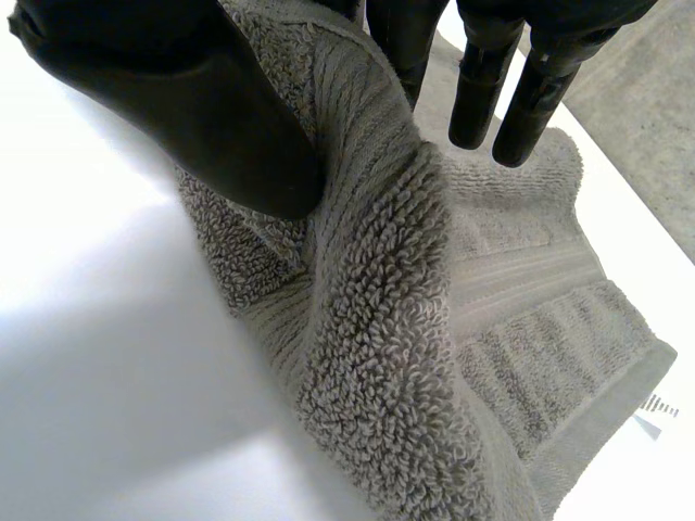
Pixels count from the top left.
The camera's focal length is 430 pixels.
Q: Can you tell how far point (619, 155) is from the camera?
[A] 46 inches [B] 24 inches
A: [B]
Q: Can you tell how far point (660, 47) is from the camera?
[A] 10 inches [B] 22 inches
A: [B]
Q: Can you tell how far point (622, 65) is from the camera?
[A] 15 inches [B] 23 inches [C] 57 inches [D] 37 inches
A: [B]
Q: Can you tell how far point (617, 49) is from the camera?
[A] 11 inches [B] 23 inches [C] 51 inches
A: [B]
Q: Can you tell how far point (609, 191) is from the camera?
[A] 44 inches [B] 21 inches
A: [B]
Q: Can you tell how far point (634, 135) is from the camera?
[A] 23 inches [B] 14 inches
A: [A]
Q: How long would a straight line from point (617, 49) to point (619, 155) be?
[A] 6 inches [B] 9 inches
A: [A]
